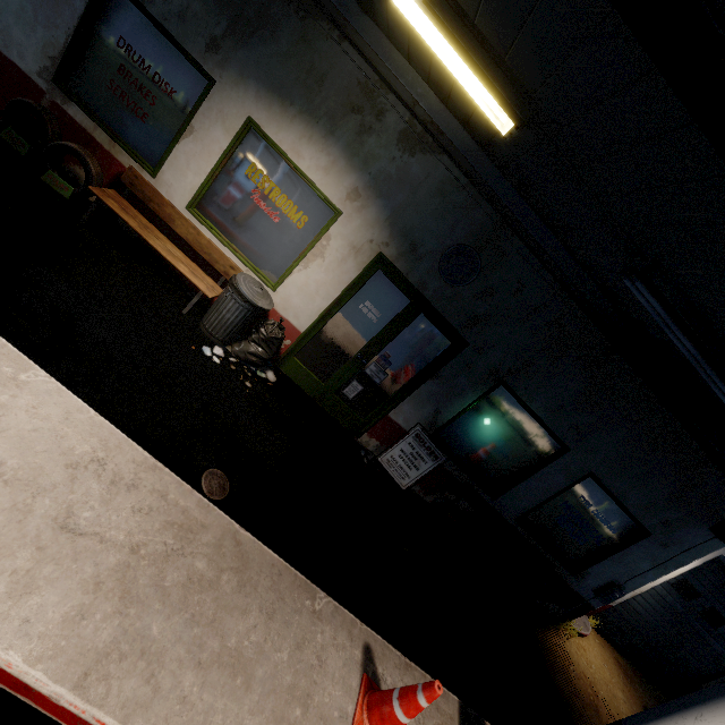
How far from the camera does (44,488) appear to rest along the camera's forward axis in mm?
2420

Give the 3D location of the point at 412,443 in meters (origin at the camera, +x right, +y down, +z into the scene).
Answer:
(0.82, 1.31, 5.88)

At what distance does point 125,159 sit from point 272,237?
91.5 inches

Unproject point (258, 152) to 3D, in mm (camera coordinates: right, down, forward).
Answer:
(-1440, -2919, 5035)

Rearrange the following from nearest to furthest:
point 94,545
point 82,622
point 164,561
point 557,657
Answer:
point 82,622, point 94,545, point 164,561, point 557,657

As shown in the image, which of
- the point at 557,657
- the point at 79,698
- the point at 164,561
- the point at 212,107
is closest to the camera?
the point at 79,698

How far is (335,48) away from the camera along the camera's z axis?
449cm

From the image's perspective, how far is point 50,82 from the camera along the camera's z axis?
497cm

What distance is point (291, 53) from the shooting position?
15.0 ft

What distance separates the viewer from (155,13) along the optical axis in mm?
4574

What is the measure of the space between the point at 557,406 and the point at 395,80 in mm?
5081

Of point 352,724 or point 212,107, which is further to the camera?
point 212,107

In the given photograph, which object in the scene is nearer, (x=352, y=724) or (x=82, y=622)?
(x=82, y=622)

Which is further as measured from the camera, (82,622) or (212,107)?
(212,107)

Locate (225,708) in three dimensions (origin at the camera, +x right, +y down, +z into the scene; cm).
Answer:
(-88, 222, 233)

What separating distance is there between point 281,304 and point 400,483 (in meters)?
3.50

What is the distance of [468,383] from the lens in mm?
5793

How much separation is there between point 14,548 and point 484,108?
14.8 feet

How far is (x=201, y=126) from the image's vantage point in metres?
4.95

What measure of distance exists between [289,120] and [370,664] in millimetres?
6248

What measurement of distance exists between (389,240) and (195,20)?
11.9 ft

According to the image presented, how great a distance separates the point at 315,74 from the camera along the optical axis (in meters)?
4.61

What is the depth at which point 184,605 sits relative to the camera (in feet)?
8.36
